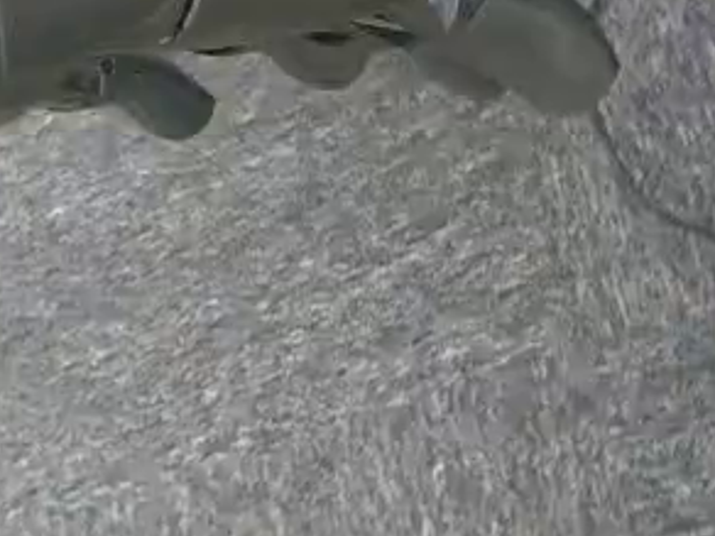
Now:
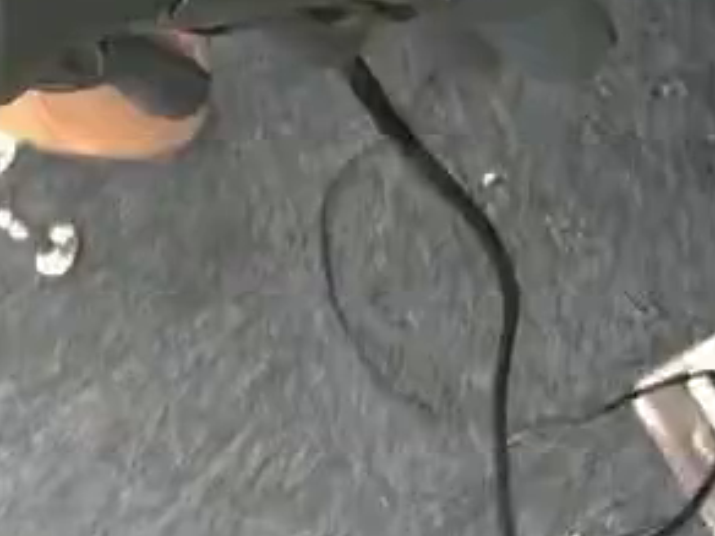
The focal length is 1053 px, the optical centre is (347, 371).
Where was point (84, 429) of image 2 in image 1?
[272, 184]
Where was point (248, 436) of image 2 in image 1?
[459, 227]
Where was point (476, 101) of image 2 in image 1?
out of view
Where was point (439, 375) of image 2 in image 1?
[704, 201]
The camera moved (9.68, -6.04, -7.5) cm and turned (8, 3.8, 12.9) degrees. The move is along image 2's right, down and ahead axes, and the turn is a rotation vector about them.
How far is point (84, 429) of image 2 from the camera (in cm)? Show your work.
Same point in image 1: (272, 184)
Lens distortion: small
Without the rotation = (272, 184) rotated by (-8, -3.8, -12.9) degrees = (180, 360)
Shift in x = 180 − 84 = 96 px
Pixels from centre = 180 − 347 = -167 px
Depth = (focal length × move right − pixels from centre × move ahead) / shift = (1053 × 9.68 − (-167) × (-7.5)) / 96 = (10193.04 − 1252.5) / 96 = 8940.54 / 96 = 93.1 cm
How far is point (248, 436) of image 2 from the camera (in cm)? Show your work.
Same point in image 1: (459, 227)
Lens distortion: small
Without the rotation = (459, 227) rotated by (-8, -3.8, -12.9) degrees = (370, 361)
Shift in x = 370 − 248 = 122 px
Pixels from centre = 370 − 347 = 23 px
Depth = (focal length × move right − pixels from centre × move ahead) / shift = (1053 × 9.68 − 23 × (-7.5)) / 122 = (10193.04 − (-172.5)) / 122 = 10365.54 / 122 = 85.0 cm
